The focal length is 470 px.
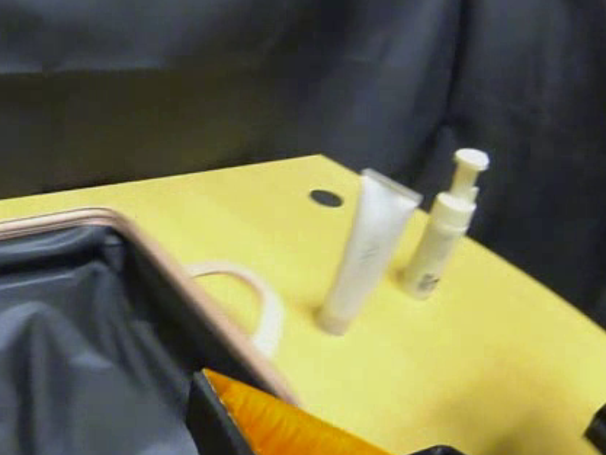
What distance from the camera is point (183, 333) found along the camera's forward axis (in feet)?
1.104

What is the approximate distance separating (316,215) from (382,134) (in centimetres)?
38.9

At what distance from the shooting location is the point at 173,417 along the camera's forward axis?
0.294 m

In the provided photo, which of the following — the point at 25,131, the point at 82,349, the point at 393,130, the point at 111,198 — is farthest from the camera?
the point at 393,130

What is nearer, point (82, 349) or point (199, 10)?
point (82, 349)

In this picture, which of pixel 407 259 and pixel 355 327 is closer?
pixel 355 327

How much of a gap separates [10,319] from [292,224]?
38.0cm

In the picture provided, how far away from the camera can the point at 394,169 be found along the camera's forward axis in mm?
1019

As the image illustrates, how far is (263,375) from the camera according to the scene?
28.4cm

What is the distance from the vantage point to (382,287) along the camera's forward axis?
1.791 feet

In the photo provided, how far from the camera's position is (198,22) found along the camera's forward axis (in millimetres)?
530

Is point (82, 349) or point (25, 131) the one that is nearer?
point (82, 349)

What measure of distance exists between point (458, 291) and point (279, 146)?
0.392 metres

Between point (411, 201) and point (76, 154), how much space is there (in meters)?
0.395

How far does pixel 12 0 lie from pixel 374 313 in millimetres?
537

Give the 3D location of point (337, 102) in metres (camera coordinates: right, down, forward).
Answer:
(0.075, -0.245, 0.811)

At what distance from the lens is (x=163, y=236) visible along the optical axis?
20.06 inches

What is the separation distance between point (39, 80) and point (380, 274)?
0.419m

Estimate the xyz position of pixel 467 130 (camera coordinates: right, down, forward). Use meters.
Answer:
(0.375, -0.213, 0.942)

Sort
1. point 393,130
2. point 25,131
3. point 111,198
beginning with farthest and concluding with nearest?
point 393,130, point 111,198, point 25,131

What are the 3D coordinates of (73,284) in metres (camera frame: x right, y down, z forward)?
(-0.197, 0.060, 0.365)

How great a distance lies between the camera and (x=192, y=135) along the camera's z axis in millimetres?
621

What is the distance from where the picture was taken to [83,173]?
0.527m
